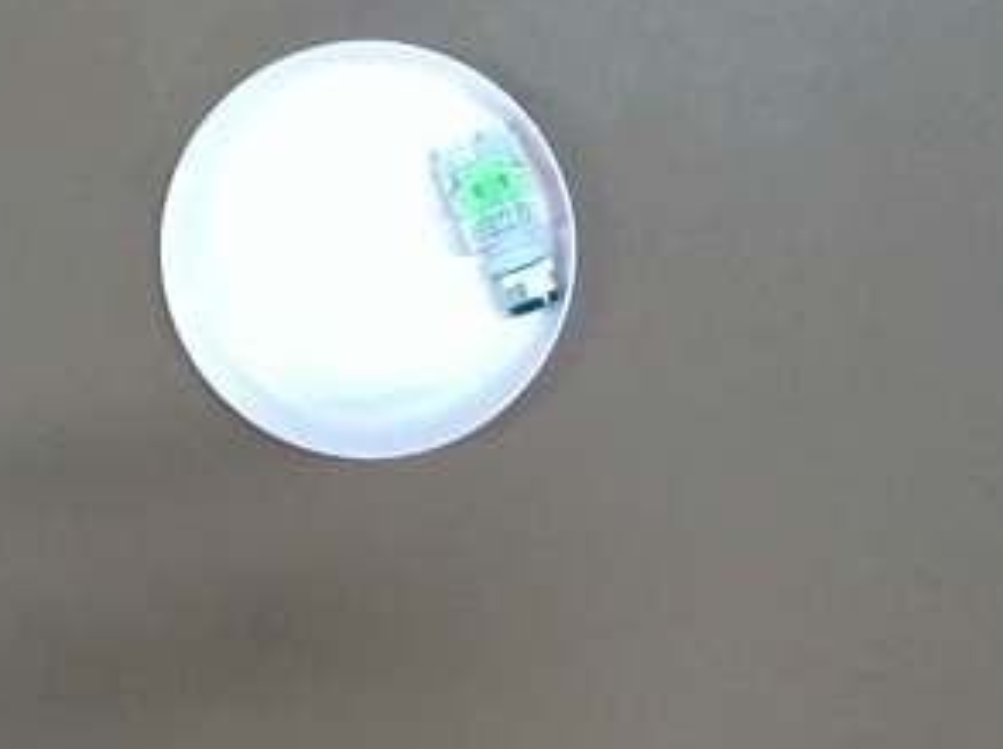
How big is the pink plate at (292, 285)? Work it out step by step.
Real span: about 18.5 cm
Edges: (367, 42), (367, 460)
Span in the image = 460 - 42 = 418 px
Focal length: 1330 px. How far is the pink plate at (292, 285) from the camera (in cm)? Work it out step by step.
Depth = focal length * real span / span in the image = 1330 * 18.5 / 418 = 58.9 cm
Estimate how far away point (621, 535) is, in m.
0.622
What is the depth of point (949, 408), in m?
0.606
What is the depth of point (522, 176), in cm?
56.7
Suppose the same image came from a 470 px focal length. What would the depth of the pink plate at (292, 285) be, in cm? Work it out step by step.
Depth = focal length * real span / span in the image = 470 * 18.5 / 418 = 20.8 cm
